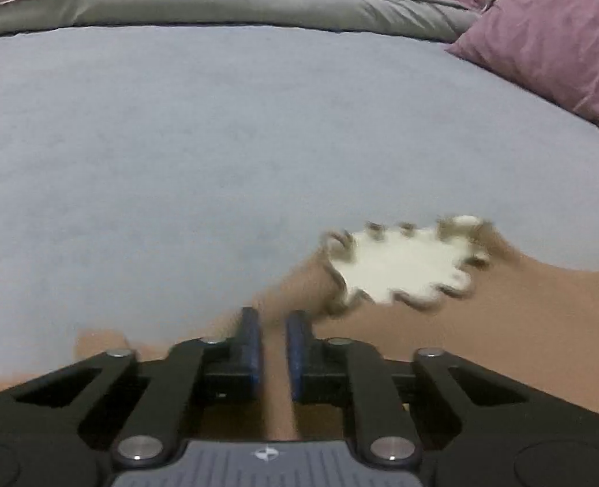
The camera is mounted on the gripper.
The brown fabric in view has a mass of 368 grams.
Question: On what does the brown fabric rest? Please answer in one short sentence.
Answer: The brown fabric rests on a greyish-blue surface.

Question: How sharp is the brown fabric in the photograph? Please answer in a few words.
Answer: Somewhat blurred

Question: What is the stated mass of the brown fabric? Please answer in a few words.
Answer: 368 grams

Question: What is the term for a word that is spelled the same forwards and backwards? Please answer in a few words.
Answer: A palindrome

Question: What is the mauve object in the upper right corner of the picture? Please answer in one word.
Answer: Pillow

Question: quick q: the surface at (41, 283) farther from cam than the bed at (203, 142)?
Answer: no

